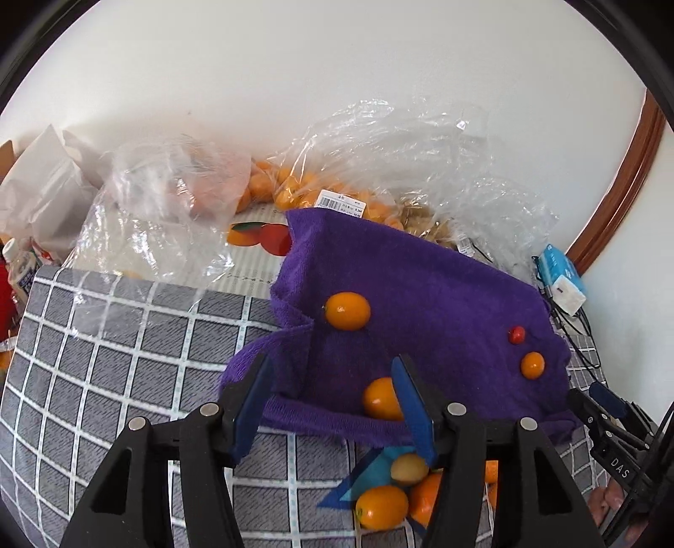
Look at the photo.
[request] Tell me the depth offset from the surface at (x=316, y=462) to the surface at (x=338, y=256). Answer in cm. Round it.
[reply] 11 centimetres
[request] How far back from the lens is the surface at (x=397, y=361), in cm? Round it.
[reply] 11 centimetres
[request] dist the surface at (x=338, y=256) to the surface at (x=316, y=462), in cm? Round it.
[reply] 18 centimetres
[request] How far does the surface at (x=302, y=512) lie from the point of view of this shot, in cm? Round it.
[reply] 12 centimetres
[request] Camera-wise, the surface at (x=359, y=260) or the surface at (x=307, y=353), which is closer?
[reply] the surface at (x=307, y=353)
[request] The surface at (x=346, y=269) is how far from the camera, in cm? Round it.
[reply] 25 centimetres
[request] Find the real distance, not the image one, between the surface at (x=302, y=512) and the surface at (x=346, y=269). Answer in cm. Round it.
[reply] 21 centimetres
